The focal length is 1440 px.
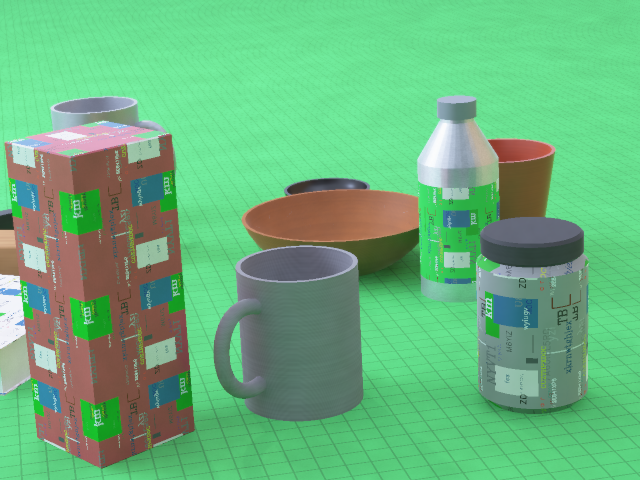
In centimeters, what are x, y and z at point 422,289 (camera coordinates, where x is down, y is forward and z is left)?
(3.9, 112.9, -8.0)

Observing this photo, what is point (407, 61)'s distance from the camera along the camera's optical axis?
2185 millimetres

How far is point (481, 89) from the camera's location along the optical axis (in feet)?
6.36

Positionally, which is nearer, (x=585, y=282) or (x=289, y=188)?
(x=585, y=282)

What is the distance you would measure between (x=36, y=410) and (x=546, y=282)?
0.32 m

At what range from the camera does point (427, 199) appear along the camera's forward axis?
1.10m

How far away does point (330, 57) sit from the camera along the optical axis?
88.79 inches

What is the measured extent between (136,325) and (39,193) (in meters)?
0.10

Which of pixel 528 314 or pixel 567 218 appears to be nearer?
pixel 528 314

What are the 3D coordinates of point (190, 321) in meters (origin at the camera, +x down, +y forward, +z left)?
(0.062, 1.094, 0.098)

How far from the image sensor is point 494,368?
0.90m

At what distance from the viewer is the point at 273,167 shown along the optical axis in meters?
1.56

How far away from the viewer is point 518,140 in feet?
4.02

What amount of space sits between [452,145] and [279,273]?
8.01 inches

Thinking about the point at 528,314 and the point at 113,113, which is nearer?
the point at 528,314

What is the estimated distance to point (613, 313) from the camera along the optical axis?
1067 mm

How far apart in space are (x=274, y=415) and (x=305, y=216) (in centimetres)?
38.3
